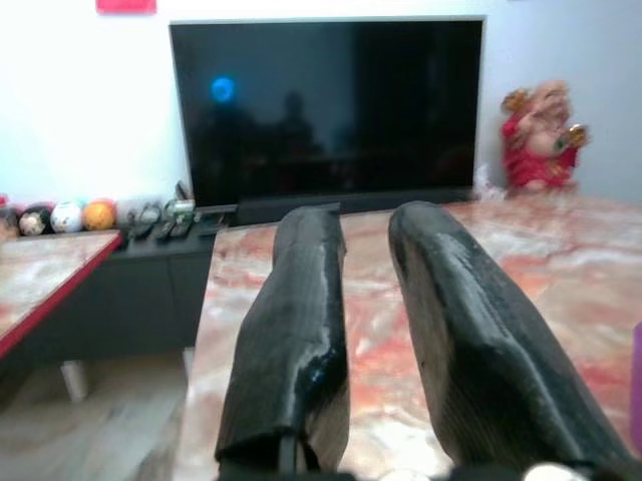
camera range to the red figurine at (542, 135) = 56.1 inches.
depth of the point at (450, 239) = 3.0 inches.
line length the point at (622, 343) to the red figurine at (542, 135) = 49.1 inches.
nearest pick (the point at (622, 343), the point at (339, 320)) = The point at (339, 320).
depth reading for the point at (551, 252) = 23.5 inches.
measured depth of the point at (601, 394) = 12.4 inches.
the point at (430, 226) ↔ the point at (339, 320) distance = 1.2 inches.
